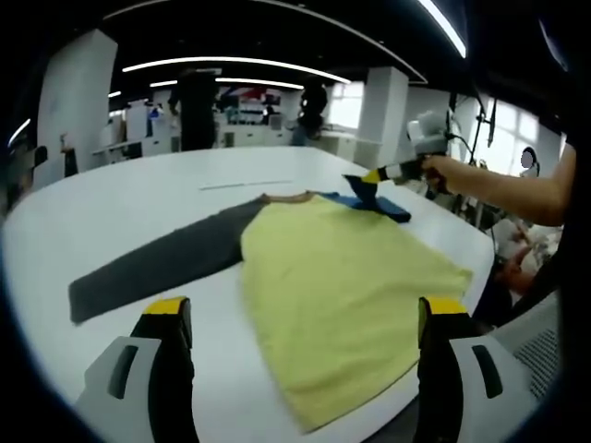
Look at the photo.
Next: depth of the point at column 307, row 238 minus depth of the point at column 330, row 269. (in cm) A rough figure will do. 6 centimeters.
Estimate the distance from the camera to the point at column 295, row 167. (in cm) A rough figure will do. 75 centimeters.
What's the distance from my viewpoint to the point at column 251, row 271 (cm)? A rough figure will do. 25 centimeters.
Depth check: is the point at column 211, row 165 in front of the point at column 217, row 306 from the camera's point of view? No.
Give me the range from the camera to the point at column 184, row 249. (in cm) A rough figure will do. 26 centimeters.
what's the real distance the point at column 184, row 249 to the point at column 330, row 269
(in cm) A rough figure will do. 23 centimeters.
